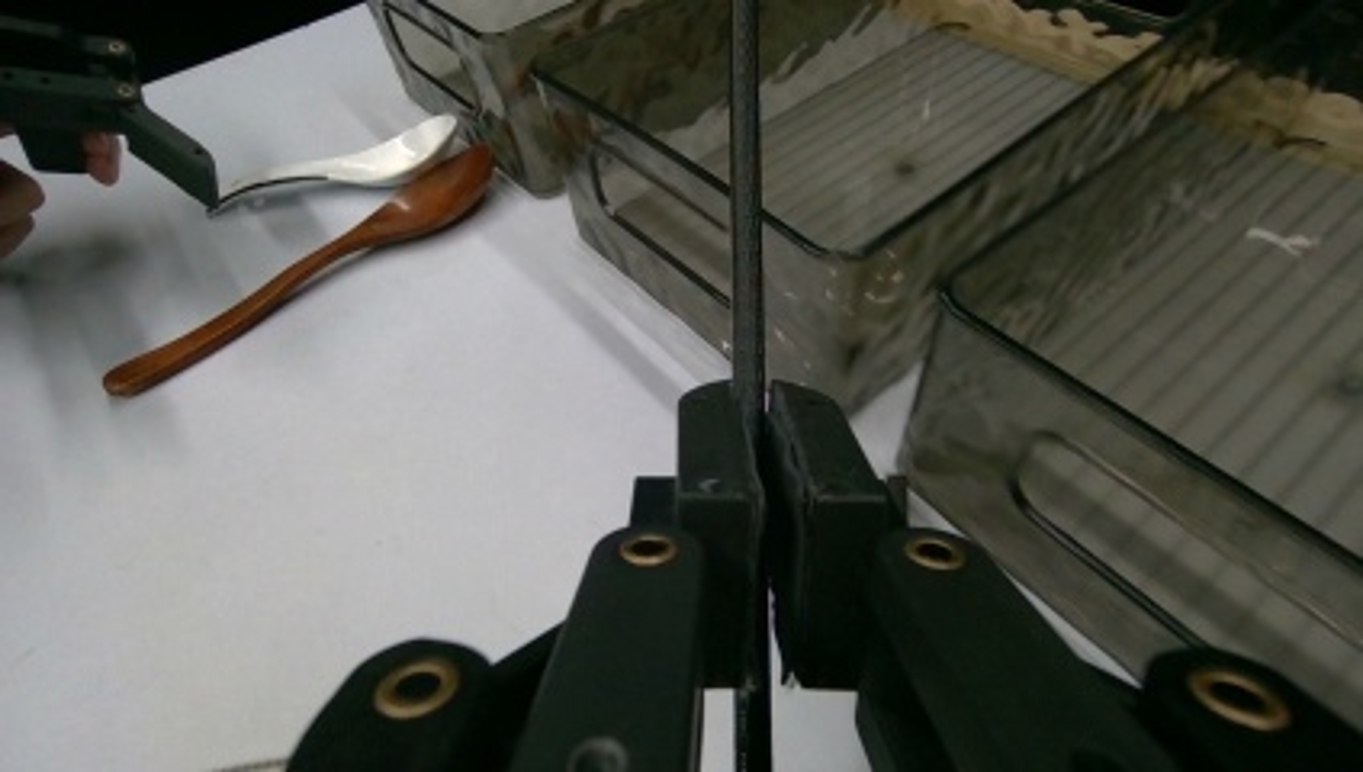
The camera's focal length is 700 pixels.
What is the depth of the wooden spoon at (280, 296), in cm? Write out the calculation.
Physical span ≈ 17.5 cm
Opposite edges: (124, 395), (491, 163)
Span in the image = √((491 - 124)² + (395 - 163)²) = 434 px
Depth = focal length × physical span / span in the image = 700 × 17.5 / 434 = 28.2 cm
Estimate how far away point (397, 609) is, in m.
0.21
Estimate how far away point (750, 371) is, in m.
0.10
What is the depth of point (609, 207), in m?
0.26
